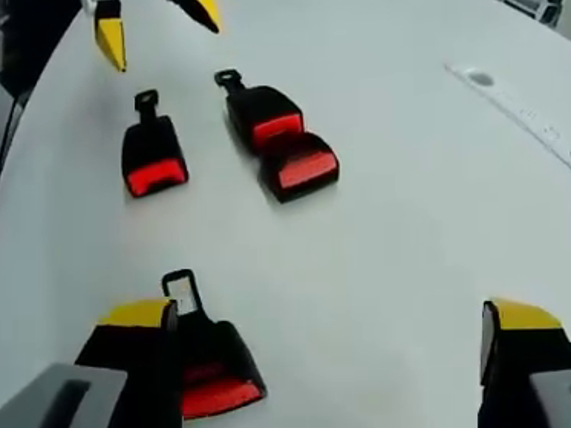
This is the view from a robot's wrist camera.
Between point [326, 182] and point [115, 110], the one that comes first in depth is point [326, 182].
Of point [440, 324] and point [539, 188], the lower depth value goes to point [440, 324].
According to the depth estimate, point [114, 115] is 31.1 cm from the camera.
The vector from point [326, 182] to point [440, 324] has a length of 12.7 cm.
